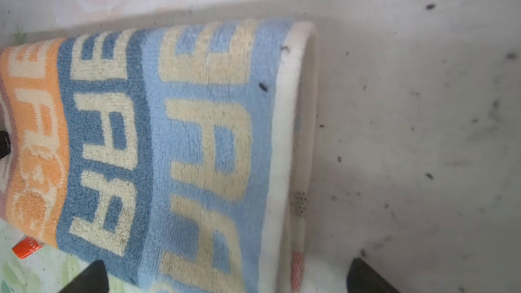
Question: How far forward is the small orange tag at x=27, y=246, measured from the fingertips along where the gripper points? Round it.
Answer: Around 8 cm.

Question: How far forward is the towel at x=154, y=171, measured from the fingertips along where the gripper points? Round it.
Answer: Around 4 cm.

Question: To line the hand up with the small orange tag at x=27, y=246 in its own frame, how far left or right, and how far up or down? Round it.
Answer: 16 cm to the left, 8 cm down.

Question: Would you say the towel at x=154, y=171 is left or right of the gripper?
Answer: Left.

